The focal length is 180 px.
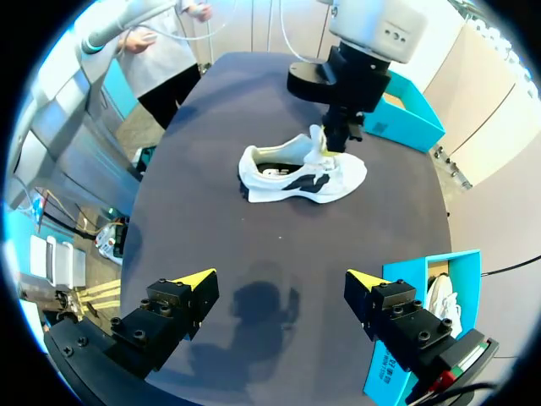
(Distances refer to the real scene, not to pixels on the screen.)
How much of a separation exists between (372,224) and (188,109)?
0.67 metres

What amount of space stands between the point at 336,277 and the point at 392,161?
15.44 inches

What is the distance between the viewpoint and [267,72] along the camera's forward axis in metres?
0.59

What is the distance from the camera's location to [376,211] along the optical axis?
1.326 ft

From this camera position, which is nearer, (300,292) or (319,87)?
(319,87)

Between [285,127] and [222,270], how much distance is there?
404 mm

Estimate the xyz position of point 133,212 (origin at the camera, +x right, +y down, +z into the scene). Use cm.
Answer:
(-39.1, 1.2, 35.0)

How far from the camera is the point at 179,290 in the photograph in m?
0.07

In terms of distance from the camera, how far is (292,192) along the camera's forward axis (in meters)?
0.38

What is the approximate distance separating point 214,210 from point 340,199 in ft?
0.95

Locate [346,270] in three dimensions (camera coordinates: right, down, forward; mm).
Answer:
(138, 134, 351)

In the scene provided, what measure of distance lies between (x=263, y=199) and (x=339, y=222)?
0.18m

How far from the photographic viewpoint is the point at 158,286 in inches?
2.69

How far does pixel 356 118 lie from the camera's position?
0.638 feet

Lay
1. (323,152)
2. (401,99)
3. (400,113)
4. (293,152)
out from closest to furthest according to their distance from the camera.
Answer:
1. (323,152)
2. (293,152)
3. (400,113)
4. (401,99)

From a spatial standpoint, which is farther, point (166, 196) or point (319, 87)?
point (166, 196)

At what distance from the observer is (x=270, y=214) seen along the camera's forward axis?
0.38m

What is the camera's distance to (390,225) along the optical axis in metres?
0.39

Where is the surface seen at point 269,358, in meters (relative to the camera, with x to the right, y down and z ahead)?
(-0.027, 0.312, 0.273)

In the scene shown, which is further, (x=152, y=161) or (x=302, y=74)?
(x=152, y=161)

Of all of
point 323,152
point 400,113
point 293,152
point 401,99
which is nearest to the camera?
point 323,152

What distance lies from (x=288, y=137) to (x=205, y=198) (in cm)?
26.8

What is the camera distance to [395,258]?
0.36m
